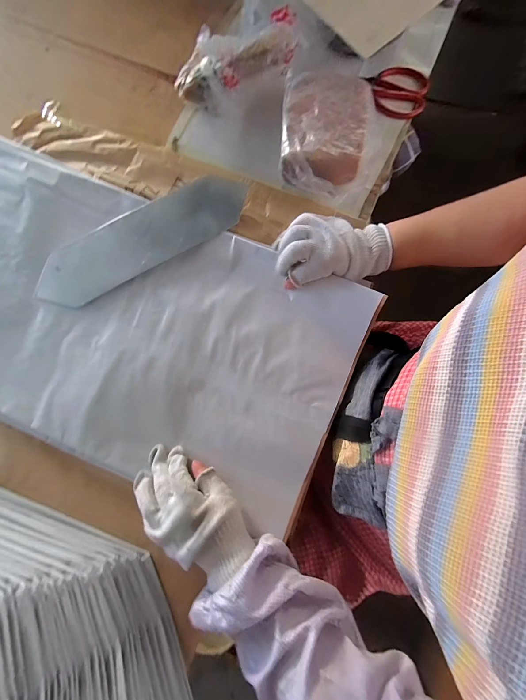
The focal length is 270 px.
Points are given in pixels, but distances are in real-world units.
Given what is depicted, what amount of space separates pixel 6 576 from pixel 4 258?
39.8 cm

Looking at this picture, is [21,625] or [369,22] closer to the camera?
[21,625]

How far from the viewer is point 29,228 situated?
400mm

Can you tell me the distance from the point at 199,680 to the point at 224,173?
98.5 cm

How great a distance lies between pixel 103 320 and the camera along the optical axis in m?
0.39

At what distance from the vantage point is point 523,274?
0.675 ft

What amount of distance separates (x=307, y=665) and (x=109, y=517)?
27.2 centimetres

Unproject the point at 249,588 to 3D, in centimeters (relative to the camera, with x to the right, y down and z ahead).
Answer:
(-1.3, 21.7, 24.6)

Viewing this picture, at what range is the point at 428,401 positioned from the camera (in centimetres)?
23.7

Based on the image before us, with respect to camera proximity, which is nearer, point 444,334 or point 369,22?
point 444,334

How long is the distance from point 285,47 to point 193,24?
0.22 metres

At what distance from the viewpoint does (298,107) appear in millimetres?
398

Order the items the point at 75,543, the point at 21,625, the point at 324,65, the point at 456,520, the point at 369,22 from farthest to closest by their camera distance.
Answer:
the point at 324,65, the point at 369,22, the point at 75,543, the point at 21,625, the point at 456,520

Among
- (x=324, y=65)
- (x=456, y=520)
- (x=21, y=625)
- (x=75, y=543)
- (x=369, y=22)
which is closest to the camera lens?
(x=456, y=520)

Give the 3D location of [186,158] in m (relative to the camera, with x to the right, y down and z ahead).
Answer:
(-0.125, -0.314, 0.443)

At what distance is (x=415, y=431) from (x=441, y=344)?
8.1cm

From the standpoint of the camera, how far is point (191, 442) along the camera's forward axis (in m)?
0.36

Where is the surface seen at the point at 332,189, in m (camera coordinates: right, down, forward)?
(0.105, -0.245, 0.413)

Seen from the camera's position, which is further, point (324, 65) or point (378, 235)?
point (324, 65)

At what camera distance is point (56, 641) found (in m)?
0.25

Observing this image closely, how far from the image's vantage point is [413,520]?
21.2cm

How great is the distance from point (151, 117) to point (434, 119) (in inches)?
57.19

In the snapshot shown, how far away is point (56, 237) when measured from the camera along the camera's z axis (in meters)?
0.40
